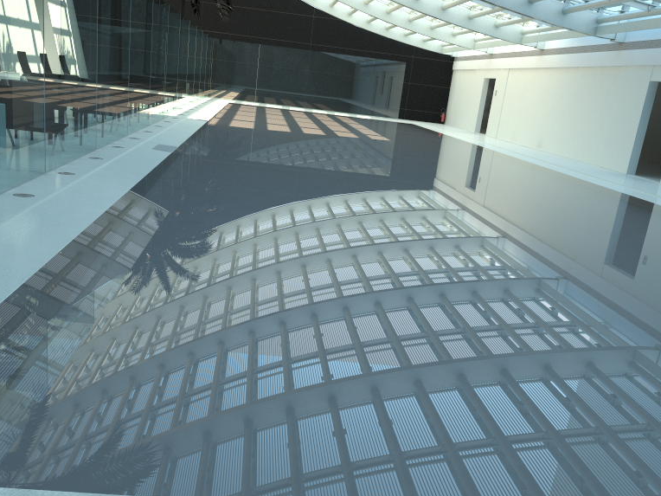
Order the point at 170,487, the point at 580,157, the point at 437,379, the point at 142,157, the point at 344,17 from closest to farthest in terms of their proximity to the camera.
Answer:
the point at 170,487, the point at 437,379, the point at 142,157, the point at 580,157, the point at 344,17

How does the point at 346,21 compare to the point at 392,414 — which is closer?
the point at 392,414

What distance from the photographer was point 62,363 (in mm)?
3517

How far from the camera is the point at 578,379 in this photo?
4.17m

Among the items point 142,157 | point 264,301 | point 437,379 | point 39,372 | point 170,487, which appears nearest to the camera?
point 170,487

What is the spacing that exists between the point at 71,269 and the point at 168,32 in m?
15.5

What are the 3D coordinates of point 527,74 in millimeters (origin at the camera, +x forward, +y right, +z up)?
(28659, 7097, 6141)

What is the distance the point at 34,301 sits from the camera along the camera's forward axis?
14.3ft

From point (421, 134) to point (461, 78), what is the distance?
10.8 meters

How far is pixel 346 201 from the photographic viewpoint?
9.81 meters

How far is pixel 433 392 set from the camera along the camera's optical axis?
372 cm

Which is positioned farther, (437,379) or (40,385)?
(437,379)

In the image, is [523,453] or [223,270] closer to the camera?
[523,453]

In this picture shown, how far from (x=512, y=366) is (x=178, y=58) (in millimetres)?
19780

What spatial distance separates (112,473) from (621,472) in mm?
2068

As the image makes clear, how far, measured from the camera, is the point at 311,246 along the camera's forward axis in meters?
6.83

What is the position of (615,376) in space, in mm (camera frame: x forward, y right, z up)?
(4305, 1637, -734)

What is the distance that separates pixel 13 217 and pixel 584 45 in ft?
68.7

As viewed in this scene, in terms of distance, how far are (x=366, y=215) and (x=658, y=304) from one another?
3.61 m

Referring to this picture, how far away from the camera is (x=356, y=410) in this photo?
3385 millimetres

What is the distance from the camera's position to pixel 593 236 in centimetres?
935

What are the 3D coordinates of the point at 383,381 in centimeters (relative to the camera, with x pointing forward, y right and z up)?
(379, 27, -68)

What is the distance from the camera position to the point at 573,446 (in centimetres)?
329
